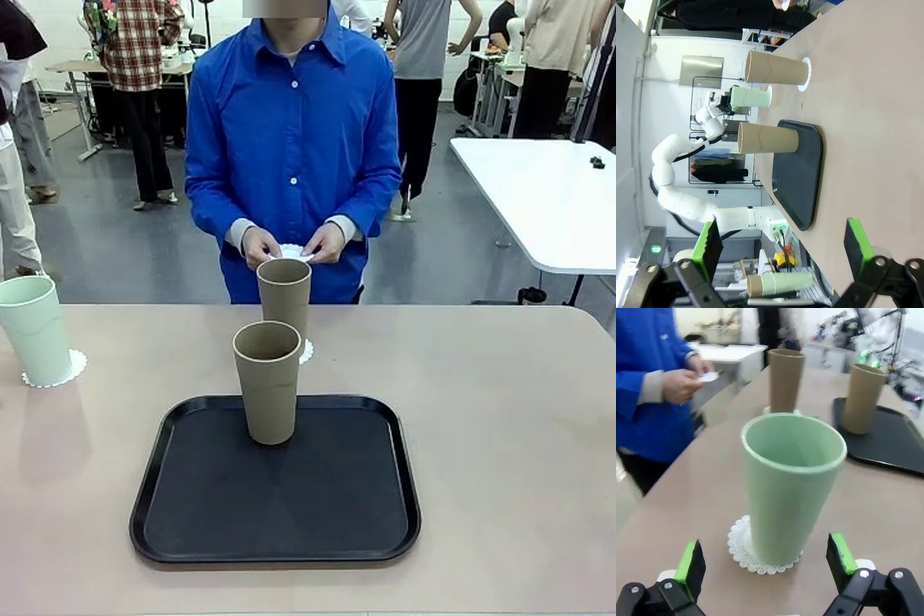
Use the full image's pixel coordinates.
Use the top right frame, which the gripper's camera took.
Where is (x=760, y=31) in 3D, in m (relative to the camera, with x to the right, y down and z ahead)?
(-0.137, -1.672, 2.865)

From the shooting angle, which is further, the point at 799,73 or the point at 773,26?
the point at 773,26

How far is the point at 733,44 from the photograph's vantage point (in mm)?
4004

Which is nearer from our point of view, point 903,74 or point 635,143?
point 903,74

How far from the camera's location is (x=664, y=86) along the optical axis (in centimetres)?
382.0

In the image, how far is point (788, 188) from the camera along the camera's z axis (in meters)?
0.69

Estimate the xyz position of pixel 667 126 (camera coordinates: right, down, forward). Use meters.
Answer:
(-1.896, -0.509, 3.984)

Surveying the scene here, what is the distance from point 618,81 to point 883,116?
3464 millimetres

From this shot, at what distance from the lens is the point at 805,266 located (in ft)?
2.83

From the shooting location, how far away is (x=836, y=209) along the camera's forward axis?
43.0 cm

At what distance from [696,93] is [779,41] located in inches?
70.12

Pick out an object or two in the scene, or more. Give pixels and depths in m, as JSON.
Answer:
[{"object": "tray", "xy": [799, 172], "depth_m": 0.613}]

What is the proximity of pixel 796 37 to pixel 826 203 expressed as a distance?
52.1cm

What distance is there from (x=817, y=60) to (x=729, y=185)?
165.53 inches

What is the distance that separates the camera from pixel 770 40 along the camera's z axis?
128.90 inches

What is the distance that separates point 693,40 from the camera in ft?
12.42

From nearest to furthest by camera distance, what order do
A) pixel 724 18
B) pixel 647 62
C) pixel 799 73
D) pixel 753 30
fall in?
pixel 799 73
pixel 724 18
pixel 753 30
pixel 647 62

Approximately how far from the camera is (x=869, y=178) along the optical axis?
0.34 m
